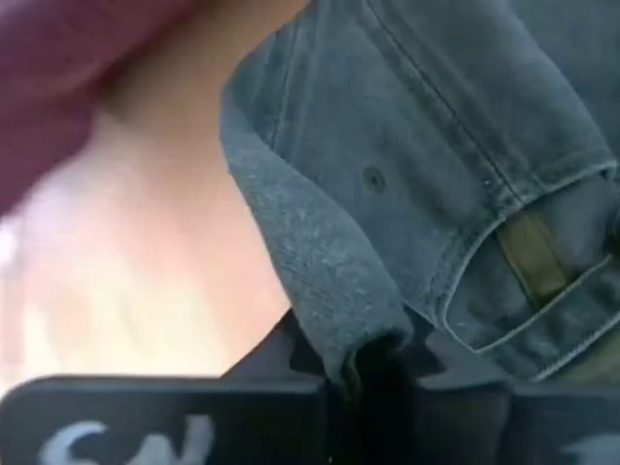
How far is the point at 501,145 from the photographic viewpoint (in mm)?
151

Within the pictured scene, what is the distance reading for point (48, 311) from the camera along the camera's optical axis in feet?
0.663

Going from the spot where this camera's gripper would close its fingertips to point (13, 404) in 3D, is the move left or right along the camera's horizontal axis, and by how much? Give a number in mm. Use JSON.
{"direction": "left", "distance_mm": 33}

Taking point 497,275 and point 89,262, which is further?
point 89,262

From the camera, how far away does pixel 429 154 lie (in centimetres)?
15.9

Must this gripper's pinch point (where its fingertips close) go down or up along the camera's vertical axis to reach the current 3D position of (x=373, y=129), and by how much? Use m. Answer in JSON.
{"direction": "up", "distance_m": 0.059}

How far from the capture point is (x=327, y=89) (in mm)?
165

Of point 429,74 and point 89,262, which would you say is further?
point 89,262

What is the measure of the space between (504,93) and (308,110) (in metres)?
0.071

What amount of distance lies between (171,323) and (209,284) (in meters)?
0.026

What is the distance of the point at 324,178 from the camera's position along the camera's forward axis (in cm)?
15.9

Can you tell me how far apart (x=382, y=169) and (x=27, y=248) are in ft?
0.585

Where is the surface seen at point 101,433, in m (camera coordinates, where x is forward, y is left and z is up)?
(0.035, 0.018, -0.017)

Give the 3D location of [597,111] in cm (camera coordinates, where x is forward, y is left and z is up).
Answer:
(14.9, -10.1, 4.3)

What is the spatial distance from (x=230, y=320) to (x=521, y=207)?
0.120 metres

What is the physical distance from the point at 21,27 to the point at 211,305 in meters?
0.116

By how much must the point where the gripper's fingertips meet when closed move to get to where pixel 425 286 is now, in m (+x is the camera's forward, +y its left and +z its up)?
(0.041, -0.033, 0.000)

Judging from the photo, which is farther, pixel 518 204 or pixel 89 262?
pixel 89 262

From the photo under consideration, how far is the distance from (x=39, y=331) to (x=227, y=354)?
103mm

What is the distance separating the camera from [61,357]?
0.199 metres

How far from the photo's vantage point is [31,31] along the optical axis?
121mm

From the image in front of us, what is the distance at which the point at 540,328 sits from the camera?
0.148 m

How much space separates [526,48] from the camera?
147 millimetres

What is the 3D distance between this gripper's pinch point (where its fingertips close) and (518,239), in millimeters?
80

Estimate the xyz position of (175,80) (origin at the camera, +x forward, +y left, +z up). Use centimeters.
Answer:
(18.7, 6.1, 6.8)
